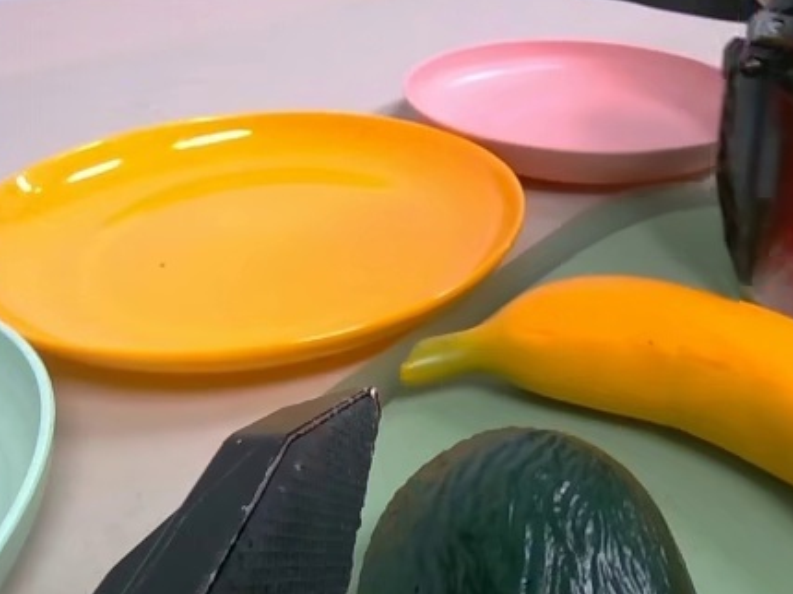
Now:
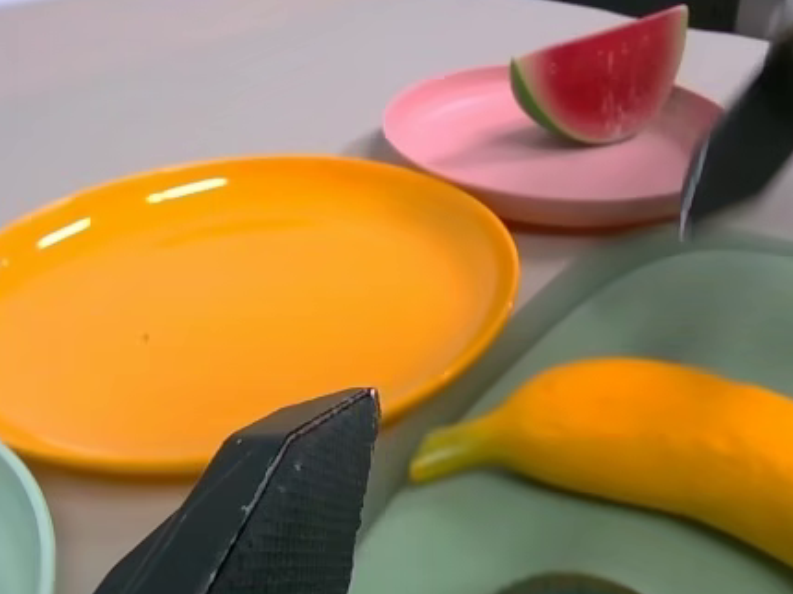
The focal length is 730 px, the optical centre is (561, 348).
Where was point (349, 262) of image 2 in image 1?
[363, 206]
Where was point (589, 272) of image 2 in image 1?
[596, 222]
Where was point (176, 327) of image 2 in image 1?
[191, 255]
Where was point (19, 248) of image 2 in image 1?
[51, 179]
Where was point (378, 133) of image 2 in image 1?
[403, 101]
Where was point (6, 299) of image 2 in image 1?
[34, 225]
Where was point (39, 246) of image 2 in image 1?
[69, 180]
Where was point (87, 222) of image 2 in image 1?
[116, 162]
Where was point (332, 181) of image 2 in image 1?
[352, 133]
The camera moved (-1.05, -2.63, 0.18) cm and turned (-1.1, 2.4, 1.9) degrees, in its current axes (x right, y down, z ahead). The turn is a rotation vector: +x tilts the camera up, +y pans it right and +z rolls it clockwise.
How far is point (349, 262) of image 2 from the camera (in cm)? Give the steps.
Same point in image 1: (363, 206)
Lens distortion: small
Corrected for the turn = (363, 206) rotated by (1.1, -2.4, -1.9) degrees = (324, 197)
Parallax in y = 197 - 262 = -65 px
Pixels from centre = 197 - 348 = -151 px
Depth = (focal length × move down - pixels from centre × move ahead) / parallax = (730 × (-2.63) - (-151) × 0.18) / (-65) = (-1919.9 - (-27.18)) / (-65) = -1892.72 / (-65) = 29.1 cm
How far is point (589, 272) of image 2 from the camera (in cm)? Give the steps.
Same point in image 1: (596, 222)
Lens distortion: small
Corrected for the turn = (596, 222) rotated by (1.1, -2.4, -1.9) degrees = (561, 207)
Parallax in y = 207 - 272 = -65 px
Pixels from centre = 207 - 348 = -141 px
Depth = (focal length × move down - pixels from centre × move ahead) / parallax = (730 × (-2.63) - (-141) × 0.18) / (-65) = (-1919.9 - (-25.38)) / (-65) = -1894.52 / (-65) = 29.1 cm
